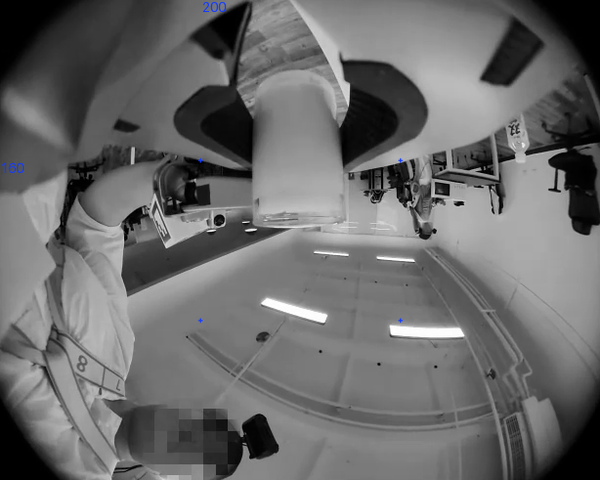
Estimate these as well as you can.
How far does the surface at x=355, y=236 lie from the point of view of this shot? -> Approx. 5.50 meters
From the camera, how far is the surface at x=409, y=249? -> Approx. 4.81 meters
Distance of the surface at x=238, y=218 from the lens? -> Approx. 8.44 meters
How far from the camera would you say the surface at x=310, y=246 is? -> Approx. 6.27 meters
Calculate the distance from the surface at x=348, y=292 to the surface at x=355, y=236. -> Approx. 2.30 meters
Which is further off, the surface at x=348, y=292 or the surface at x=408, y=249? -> The surface at x=408, y=249
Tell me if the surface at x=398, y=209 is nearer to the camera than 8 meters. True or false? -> True
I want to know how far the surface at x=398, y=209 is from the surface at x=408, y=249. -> Approx. 1.56 meters
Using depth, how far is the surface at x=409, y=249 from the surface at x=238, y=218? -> Approx. 8.75 meters
